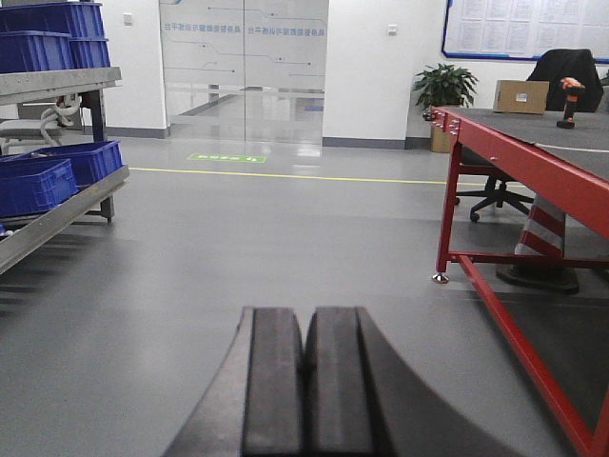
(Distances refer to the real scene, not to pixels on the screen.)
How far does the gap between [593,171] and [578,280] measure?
1.48 meters

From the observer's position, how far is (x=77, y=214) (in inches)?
83.38

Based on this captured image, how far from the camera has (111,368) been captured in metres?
1.55

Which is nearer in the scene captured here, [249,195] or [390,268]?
[390,268]

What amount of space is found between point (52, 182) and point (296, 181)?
6.887ft

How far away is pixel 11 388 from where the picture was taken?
1439 mm

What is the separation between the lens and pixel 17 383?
146.8 centimetres

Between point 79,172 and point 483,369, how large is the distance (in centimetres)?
200.2

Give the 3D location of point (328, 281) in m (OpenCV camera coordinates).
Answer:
(0.108, 0.316, 2.183)

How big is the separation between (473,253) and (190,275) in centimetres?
131.9

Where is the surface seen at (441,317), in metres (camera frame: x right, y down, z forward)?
(0.549, 0.422, 1.917)

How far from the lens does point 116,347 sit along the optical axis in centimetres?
165.9

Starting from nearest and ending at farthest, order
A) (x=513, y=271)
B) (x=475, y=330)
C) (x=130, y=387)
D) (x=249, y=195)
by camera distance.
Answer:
(x=130, y=387) < (x=475, y=330) < (x=513, y=271) < (x=249, y=195)

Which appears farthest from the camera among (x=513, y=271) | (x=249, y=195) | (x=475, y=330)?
(x=249, y=195)

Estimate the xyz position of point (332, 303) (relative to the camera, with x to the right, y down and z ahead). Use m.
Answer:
(0.113, 0.376, 1.970)

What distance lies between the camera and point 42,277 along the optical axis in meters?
2.13

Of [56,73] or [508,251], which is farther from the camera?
[508,251]

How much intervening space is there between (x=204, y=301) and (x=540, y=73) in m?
2.68

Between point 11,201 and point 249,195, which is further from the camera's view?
point 249,195

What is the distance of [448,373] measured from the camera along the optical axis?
1.58 m

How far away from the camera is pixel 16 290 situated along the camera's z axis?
2011 mm

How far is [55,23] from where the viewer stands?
7.062ft

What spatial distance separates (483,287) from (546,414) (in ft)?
1.89
